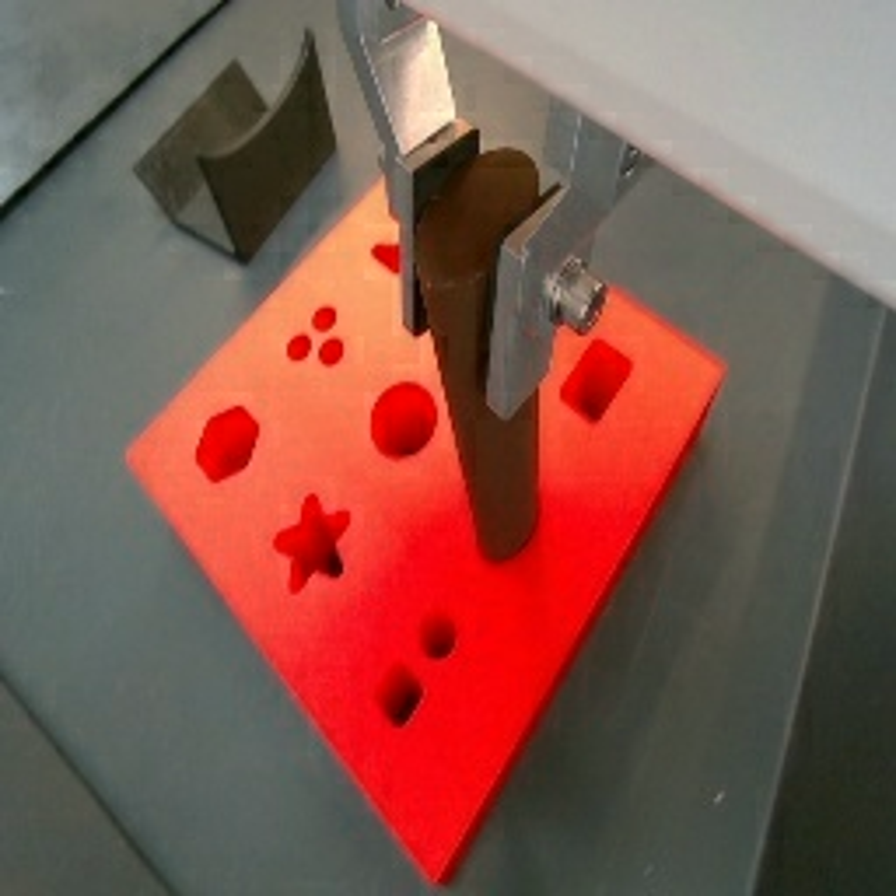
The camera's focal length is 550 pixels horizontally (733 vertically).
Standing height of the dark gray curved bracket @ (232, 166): 66 mm.
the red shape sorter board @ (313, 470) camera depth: 281 mm.
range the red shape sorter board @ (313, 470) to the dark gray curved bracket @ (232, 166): 202 mm.
